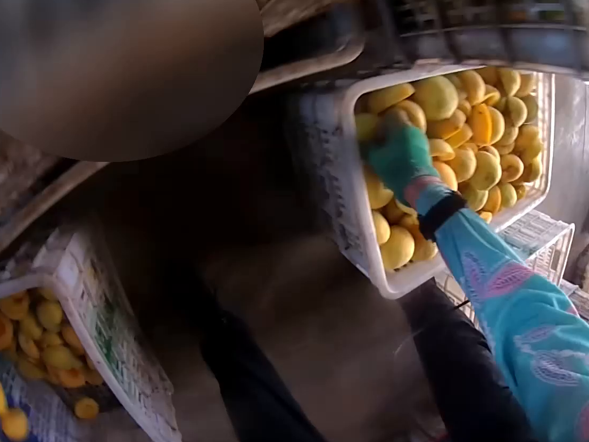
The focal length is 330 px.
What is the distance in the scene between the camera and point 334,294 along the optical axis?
840 mm

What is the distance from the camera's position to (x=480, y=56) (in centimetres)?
26.0

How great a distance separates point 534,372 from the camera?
0.178 metres

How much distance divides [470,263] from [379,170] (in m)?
0.164

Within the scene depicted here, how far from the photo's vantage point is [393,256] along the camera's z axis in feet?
1.661

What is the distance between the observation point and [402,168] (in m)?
0.361

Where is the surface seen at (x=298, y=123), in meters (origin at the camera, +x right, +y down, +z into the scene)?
(0.002, -0.170, 0.560)

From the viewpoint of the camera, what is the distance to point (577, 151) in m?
1.224

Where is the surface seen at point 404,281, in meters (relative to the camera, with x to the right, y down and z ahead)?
(0.193, 0.107, 0.547)

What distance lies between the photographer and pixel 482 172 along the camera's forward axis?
494mm

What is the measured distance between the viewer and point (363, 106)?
450 mm

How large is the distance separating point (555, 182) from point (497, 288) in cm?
159.3

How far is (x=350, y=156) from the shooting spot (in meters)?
0.400

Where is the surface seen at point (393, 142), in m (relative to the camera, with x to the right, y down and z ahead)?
(0.117, -0.096, 0.376)
